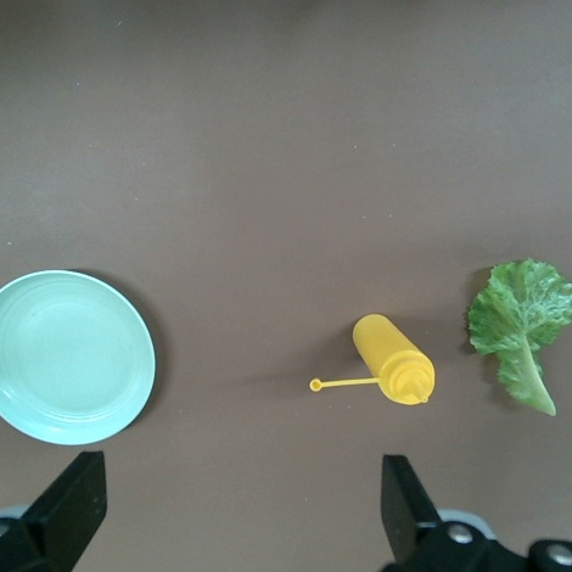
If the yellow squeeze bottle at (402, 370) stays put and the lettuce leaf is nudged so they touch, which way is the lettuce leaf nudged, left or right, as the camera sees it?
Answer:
left
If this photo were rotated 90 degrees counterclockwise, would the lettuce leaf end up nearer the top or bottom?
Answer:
top
